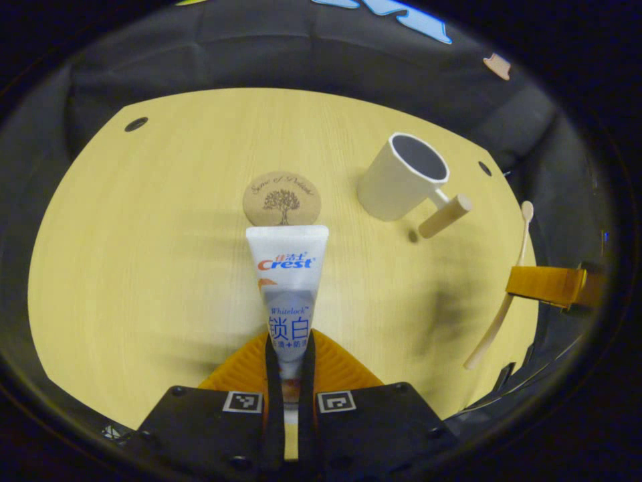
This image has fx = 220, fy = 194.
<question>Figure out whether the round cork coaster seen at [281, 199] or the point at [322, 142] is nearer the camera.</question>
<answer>The round cork coaster seen at [281, 199]</answer>
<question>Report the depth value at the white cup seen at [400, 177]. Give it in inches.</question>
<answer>8.2 in</answer>
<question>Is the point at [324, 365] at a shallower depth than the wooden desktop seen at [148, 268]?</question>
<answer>Yes</answer>
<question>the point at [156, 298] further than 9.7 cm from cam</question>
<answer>Yes</answer>
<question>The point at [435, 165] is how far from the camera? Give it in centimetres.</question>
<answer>22.6 cm</answer>
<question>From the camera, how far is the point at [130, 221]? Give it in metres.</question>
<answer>0.207 m</answer>
